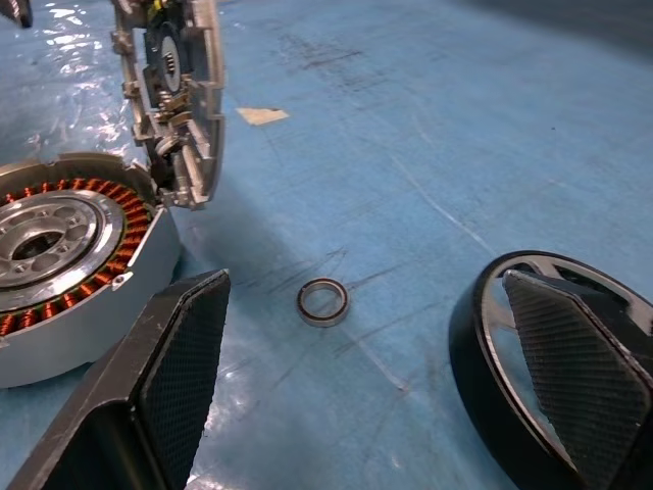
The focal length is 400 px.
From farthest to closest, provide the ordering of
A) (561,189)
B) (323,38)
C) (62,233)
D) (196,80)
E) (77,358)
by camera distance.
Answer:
(323,38) → (561,189) → (62,233) → (77,358) → (196,80)

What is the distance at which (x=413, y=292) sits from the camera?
0.531 feet

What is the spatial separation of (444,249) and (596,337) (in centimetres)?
10.9

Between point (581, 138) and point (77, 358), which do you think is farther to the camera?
point (581, 138)

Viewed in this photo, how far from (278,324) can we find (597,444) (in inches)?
4.16

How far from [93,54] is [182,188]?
1.016ft

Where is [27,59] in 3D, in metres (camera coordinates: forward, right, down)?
(0.347, -0.258, -0.163)

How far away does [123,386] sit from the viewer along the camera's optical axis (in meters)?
0.058

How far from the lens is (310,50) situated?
34.6 cm

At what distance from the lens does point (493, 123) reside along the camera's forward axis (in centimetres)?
25.4

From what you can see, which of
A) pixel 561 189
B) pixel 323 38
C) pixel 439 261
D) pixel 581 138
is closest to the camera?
pixel 439 261

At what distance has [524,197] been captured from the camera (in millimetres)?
201

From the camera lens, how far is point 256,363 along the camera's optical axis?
0.142 metres

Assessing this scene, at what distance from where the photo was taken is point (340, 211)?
19.4 centimetres

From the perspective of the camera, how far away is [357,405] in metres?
0.132

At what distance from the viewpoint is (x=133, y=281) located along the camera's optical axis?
12.8 centimetres

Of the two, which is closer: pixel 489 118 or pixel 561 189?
pixel 561 189

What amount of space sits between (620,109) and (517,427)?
26.8 cm

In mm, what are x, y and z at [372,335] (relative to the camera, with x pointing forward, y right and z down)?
(149, 19, 33)

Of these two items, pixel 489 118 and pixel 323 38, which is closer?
pixel 489 118

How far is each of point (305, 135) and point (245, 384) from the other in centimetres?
15.7

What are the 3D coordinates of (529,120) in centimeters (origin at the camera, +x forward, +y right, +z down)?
(25.7, 13.3, -8.1)

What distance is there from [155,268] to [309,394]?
68 mm
